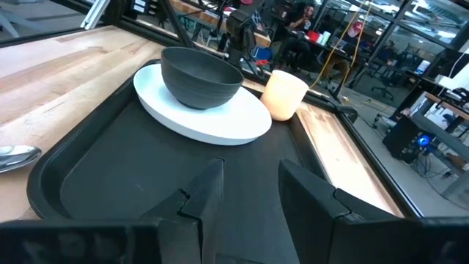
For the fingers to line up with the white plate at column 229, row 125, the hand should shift 1.8 cm to the left.
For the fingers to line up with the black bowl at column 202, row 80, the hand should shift 5.6 cm to the left.
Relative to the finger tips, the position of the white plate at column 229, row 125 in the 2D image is higher.
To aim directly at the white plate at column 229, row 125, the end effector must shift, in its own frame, down.
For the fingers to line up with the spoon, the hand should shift 20.8 cm to the left.
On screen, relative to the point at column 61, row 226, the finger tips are higher.
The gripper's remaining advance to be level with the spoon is 10.0 cm.
